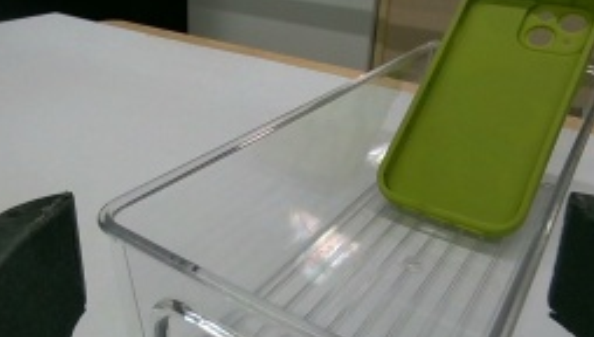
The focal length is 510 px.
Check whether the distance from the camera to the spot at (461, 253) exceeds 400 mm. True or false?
False
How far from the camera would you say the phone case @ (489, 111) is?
Approximately 28.1 cm
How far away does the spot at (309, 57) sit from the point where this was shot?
Approximately 169.3 cm
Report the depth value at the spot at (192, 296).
Approximately 11.7 cm
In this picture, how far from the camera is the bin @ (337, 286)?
Approximately 21.7 cm
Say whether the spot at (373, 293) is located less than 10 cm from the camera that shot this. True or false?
False
